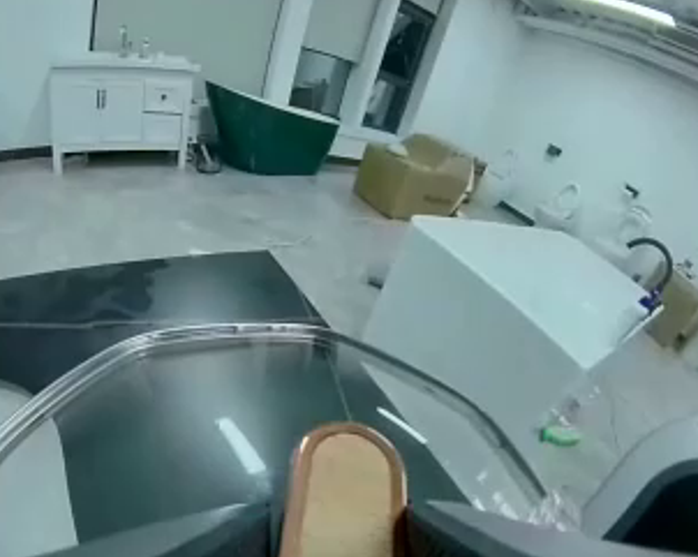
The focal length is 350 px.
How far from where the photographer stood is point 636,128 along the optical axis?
10.892ft

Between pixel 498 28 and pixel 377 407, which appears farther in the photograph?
pixel 498 28

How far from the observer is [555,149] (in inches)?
161.73

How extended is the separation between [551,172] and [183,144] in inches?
166.25

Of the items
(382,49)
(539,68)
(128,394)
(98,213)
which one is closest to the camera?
(128,394)

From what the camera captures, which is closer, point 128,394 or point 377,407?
point 128,394

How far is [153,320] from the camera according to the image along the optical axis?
0.700 feet

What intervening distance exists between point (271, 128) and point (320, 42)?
51.45 inches

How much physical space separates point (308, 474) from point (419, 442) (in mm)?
119

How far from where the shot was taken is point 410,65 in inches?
150.68

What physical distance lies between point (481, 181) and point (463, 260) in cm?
389.6

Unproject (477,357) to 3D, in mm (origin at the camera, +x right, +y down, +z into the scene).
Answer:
(383, 226, 984)

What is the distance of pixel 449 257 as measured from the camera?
1.04 metres

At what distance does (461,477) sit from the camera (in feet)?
0.57

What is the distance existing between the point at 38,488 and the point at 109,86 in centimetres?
268.4

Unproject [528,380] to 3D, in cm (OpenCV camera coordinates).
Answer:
(48.2, 26.0, 84.8)

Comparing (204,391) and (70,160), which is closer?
(204,391)

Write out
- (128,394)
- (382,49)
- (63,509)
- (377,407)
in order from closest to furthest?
(63,509) < (128,394) < (377,407) < (382,49)

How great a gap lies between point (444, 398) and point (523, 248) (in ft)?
4.20

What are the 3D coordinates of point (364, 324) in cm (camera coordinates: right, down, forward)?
(6.8, 20.5, 154.7)

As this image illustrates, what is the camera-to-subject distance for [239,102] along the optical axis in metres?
2.44

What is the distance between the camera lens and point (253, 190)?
8.261ft

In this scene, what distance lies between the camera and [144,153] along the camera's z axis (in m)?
2.62
